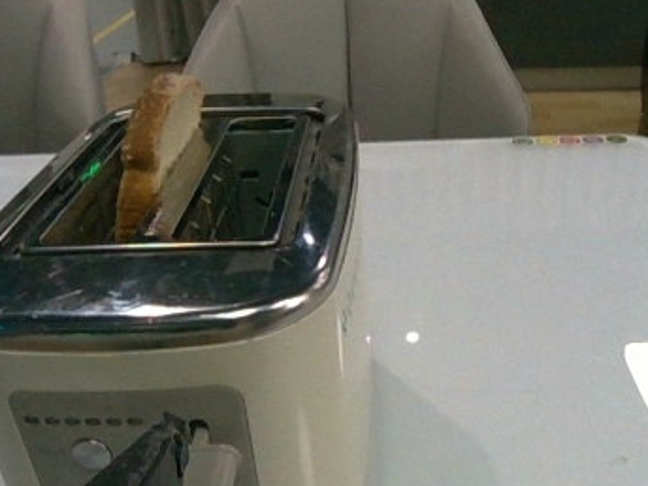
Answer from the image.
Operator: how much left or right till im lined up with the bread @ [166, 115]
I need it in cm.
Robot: 11.4 to the left
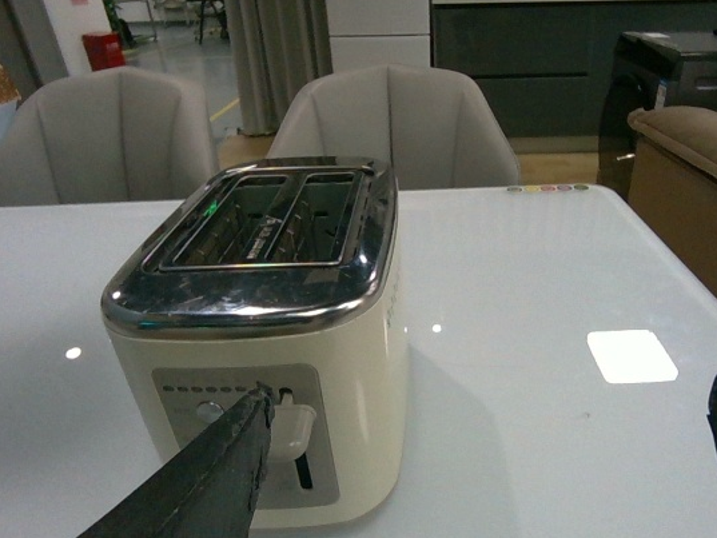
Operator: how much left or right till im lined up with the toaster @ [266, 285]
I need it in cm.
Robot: 9.1 to the left
